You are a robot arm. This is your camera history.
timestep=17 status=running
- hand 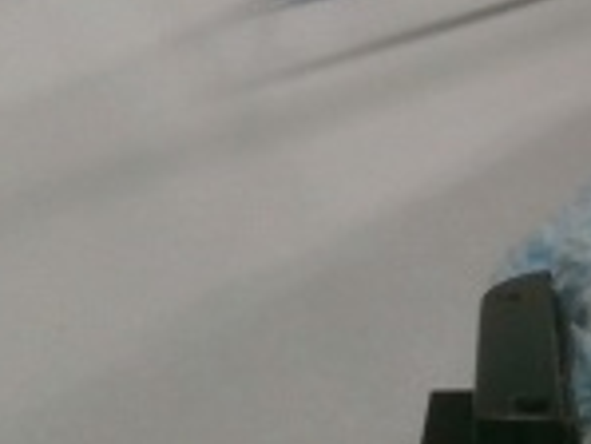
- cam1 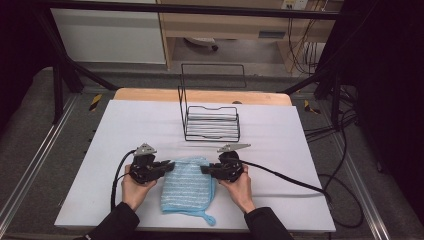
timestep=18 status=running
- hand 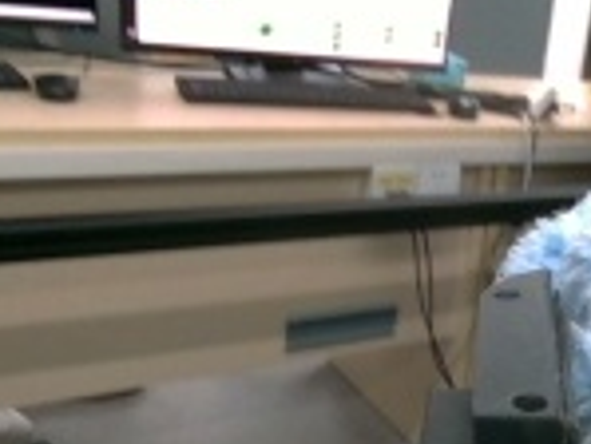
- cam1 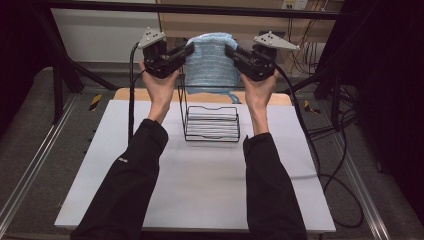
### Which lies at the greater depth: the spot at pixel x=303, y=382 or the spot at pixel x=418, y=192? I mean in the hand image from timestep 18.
It would be the spot at pixel x=303, y=382.

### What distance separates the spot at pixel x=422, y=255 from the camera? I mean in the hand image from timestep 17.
6.9 inches.

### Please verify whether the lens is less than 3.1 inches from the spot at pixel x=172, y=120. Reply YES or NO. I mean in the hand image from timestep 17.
NO

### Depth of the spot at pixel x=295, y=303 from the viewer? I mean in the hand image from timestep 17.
About 6.6 inches from the camera.

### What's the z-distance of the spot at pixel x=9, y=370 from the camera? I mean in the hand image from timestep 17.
Around 6.2 inches.

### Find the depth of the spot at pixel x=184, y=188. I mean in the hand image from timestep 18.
I'd estimate 51.3 inches.

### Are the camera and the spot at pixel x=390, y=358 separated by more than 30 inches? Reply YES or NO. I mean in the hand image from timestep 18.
YES

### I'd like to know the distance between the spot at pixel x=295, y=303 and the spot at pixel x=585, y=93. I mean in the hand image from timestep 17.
approx 3.7 inches

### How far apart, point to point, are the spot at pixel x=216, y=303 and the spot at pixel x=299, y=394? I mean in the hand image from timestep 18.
About 26.7 inches, straight-line.

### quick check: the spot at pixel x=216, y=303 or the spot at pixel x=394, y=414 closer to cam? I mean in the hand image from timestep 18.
Pretty sure it's the spot at pixel x=216, y=303.

